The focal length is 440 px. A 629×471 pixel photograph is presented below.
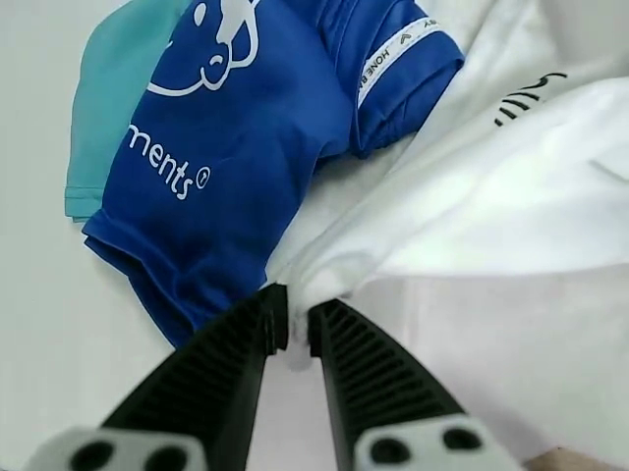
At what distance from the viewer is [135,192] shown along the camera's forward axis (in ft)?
0.883

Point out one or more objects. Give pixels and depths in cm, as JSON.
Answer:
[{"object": "royal-blue printed shirt", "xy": [257, 129], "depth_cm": 20.7}]

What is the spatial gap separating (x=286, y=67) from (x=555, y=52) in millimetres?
126

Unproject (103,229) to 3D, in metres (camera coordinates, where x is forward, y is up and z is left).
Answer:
(0.275, 0.004, 0.131)

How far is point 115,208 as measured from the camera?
0.926ft

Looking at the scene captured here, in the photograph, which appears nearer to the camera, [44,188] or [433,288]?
[433,288]

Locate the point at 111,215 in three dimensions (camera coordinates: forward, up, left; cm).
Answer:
(28.5, 1.3, 13.0)

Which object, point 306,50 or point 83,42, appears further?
point 83,42

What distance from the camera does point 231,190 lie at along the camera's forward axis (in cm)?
21.8

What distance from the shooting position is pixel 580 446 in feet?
0.658

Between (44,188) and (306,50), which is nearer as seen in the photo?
(306,50)

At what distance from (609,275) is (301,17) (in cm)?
18.6

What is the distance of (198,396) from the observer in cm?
8.9

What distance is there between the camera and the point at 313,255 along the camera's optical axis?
148mm

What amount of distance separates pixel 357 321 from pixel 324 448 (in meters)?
0.162

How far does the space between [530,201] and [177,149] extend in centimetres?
17.9

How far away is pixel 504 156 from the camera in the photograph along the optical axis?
161 millimetres

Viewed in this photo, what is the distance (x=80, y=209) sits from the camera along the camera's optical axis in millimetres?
297
